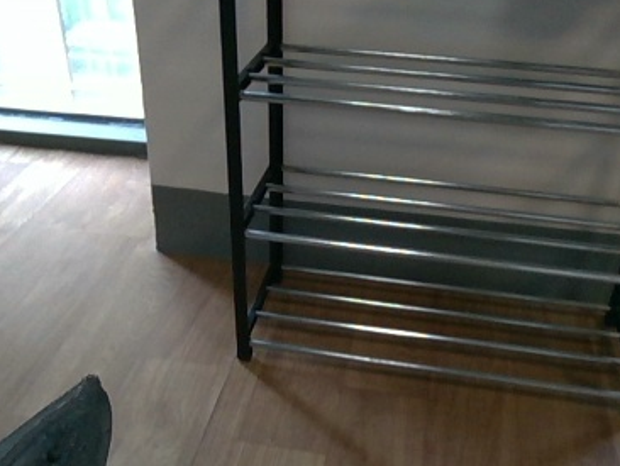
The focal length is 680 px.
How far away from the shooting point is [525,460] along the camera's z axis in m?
0.72

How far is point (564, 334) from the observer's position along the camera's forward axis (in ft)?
2.92

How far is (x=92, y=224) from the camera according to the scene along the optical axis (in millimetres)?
1178

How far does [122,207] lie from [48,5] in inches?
23.41

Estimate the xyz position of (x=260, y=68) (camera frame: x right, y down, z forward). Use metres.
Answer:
(-0.057, -0.188, 0.782)

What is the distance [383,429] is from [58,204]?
788 mm

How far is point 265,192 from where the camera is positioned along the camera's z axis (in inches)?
36.06

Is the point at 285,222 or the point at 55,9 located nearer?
the point at 285,222

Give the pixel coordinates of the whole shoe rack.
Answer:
(471, 148)

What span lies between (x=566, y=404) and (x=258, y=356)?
0.38 m

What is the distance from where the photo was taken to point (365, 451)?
2.396ft

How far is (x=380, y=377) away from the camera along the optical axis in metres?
0.83

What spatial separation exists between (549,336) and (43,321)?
690mm

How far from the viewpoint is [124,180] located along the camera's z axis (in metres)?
1.34

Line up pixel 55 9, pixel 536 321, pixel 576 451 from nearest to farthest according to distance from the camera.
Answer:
1. pixel 576 451
2. pixel 536 321
3. pixel 55 9

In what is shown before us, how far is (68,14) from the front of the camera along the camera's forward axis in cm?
152.3

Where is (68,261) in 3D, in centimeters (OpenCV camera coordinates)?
(-38.2, 4.6, 107.1)

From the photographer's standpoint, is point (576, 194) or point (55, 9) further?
point (55, 9)
